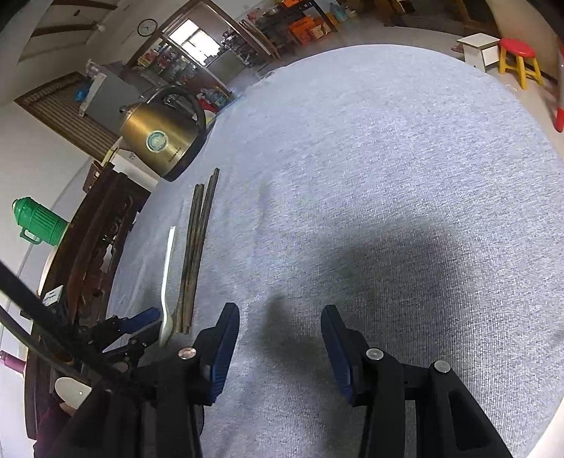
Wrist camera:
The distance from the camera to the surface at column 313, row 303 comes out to 149mm.
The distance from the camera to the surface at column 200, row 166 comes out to 436mm.
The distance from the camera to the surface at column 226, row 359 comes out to 84mm.
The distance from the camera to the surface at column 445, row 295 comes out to 100mm.
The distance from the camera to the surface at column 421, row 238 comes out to 125mm.
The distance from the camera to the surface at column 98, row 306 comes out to 475mm.
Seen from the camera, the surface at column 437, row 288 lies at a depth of 105mm.
